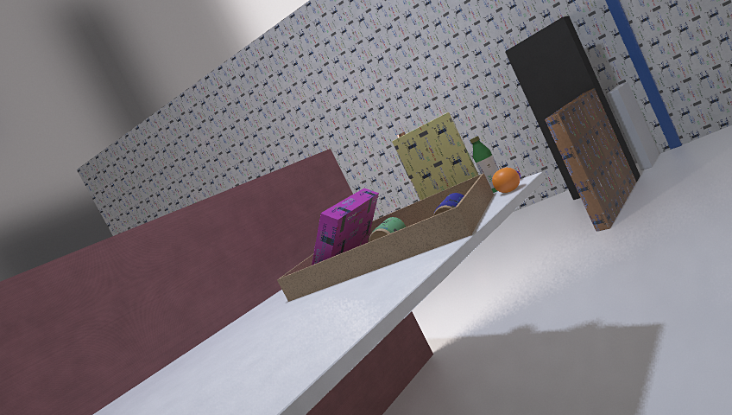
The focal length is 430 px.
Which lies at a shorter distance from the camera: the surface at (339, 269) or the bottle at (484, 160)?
surface at (339, 269)
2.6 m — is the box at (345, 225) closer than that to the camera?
Yes
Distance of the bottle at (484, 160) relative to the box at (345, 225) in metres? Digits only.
0.49
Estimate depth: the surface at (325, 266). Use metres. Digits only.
1.21
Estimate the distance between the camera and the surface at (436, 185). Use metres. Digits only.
1.45
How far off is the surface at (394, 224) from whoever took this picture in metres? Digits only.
1.30
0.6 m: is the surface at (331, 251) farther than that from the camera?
Yes
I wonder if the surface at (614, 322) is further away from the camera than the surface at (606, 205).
No
